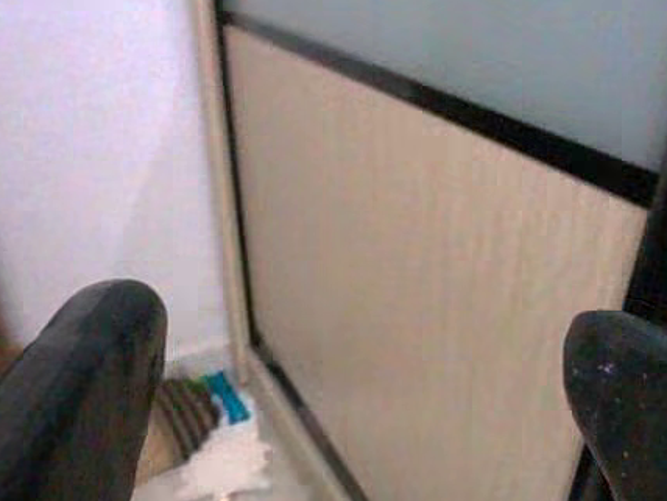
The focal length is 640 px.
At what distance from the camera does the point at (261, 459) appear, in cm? 101.9
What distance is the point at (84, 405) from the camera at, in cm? 6.8
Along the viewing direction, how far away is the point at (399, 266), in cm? 60.0
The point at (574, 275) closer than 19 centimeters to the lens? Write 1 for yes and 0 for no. 0
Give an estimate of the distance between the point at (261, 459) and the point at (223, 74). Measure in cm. 60.4
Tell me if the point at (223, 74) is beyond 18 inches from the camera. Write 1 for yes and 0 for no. 1
